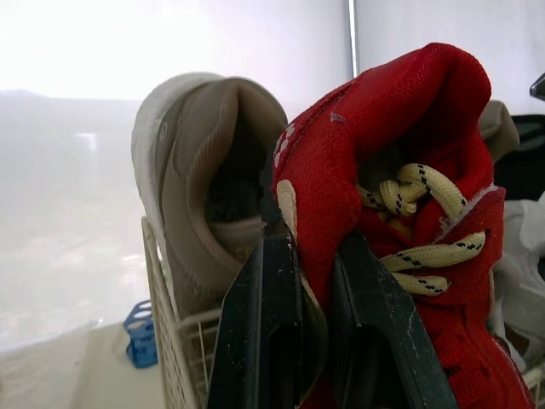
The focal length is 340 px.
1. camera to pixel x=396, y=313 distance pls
6.0 cm
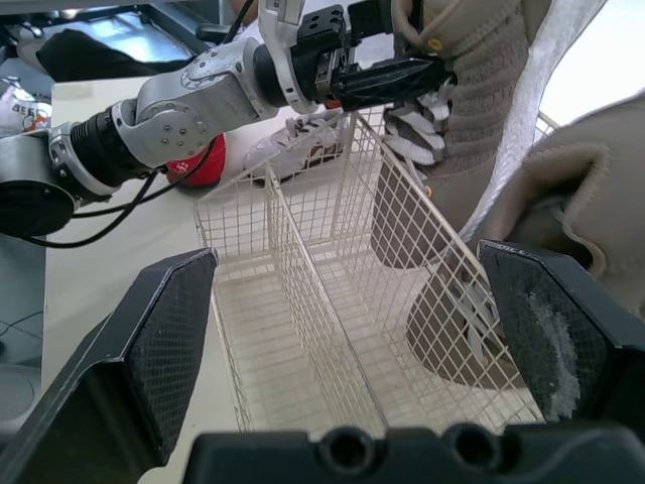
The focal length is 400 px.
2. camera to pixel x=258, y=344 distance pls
36.5 cm
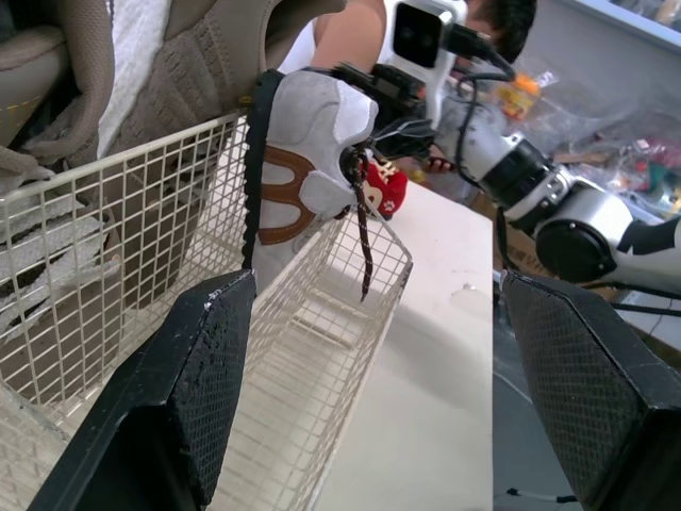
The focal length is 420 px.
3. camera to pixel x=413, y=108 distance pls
32.0 cm
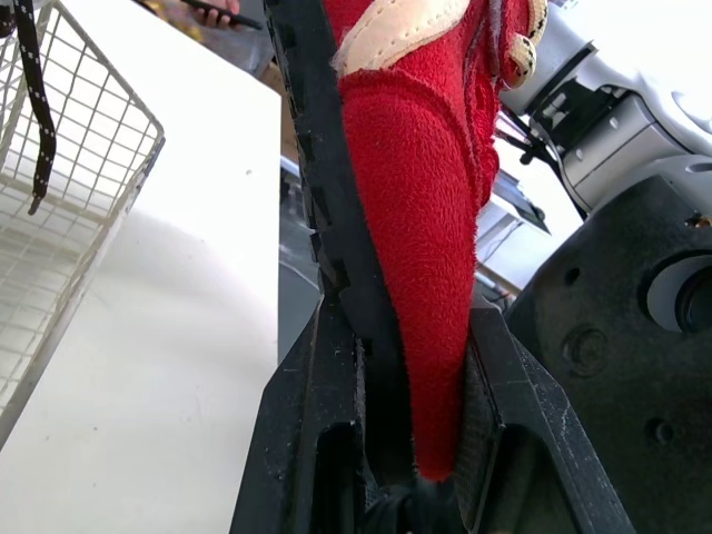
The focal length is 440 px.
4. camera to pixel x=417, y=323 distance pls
6.9 cm
